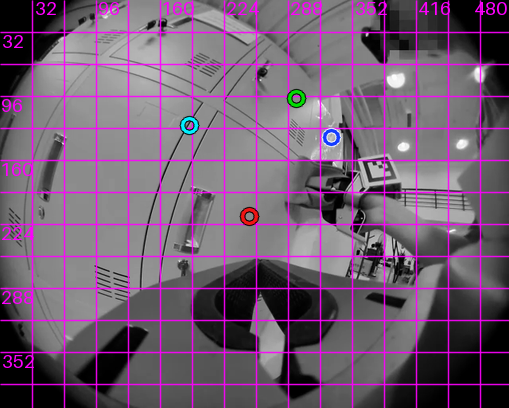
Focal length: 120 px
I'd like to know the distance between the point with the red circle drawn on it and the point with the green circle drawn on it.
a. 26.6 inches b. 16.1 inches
b
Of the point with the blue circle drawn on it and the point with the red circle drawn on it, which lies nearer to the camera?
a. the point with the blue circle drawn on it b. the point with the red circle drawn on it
b
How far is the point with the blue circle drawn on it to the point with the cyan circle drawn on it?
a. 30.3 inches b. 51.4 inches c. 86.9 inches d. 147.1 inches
a
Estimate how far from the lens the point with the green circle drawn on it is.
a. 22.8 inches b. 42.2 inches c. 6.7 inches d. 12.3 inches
d
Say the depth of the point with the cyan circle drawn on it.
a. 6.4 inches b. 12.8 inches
a
